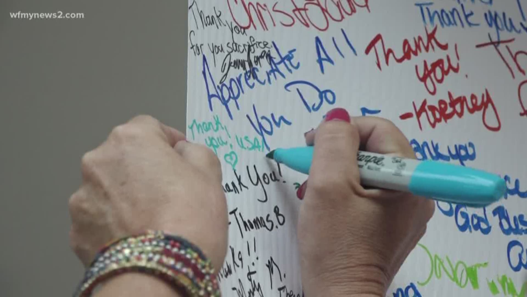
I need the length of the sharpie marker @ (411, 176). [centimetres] It's about 12.9 centimetres long.
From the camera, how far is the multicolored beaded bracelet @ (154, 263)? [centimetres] About 33.4 centimetres.
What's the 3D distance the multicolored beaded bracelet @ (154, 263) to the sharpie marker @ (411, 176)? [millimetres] That's roughly 151 millimetres.
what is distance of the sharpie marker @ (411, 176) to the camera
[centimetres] Roughly 39.9 centimetres from the viewpoint.
